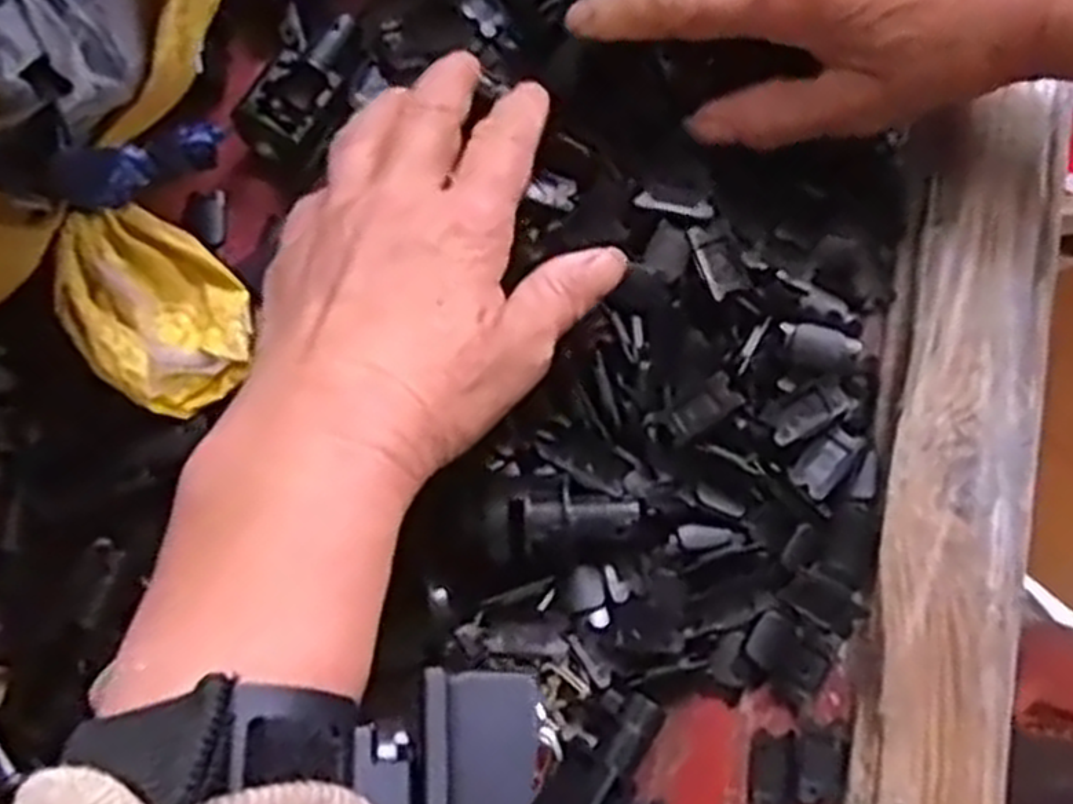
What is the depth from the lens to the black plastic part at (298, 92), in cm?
36.0
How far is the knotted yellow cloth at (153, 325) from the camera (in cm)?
32.4
